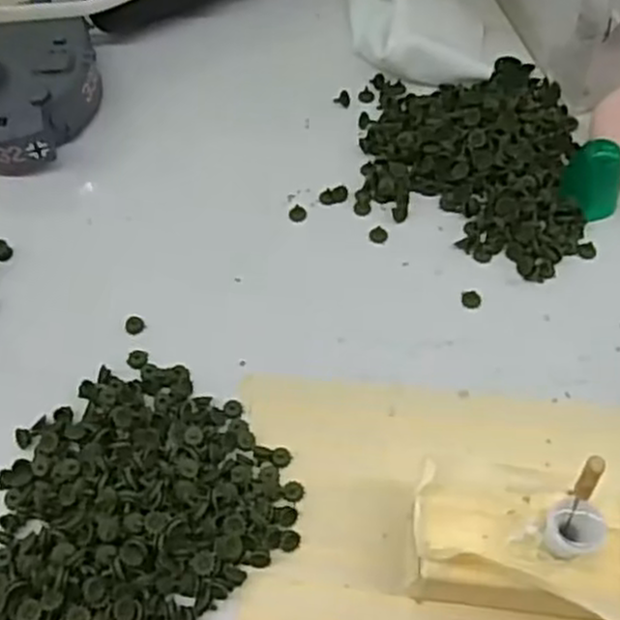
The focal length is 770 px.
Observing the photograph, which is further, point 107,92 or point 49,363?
point 107,92

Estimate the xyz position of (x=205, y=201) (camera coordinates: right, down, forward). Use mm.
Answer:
(-44, -46, 323)

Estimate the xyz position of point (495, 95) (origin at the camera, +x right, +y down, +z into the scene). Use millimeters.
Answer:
(78, -91, 329)

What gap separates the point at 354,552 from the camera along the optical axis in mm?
251

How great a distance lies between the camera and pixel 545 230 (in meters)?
0.303

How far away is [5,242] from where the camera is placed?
1.015 feet

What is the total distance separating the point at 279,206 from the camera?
32.0cm

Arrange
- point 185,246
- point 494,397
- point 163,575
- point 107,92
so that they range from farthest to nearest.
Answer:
point 107,92 > point 185,246 > point 494,397 > point 163,575

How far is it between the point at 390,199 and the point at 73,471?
0.161 metres

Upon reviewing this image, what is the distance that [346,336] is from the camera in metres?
0.291

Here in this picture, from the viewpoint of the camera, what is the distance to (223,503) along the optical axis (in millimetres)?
252

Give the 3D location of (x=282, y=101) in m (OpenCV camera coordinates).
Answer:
(-0.012, -0.094, 0.348)

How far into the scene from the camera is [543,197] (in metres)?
0.306

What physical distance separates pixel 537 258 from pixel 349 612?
147mm

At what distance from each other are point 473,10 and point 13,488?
29.1 cm

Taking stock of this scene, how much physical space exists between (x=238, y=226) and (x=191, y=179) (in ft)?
0.106

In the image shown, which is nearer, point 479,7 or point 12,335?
point 12,335

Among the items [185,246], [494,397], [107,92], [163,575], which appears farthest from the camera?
[107,92]

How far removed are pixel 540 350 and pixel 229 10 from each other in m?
0.221

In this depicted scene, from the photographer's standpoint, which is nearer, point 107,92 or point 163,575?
point 163,575

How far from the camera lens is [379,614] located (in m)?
0.242

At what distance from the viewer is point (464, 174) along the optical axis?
0.313 metres

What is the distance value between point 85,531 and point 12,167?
0.549 feet
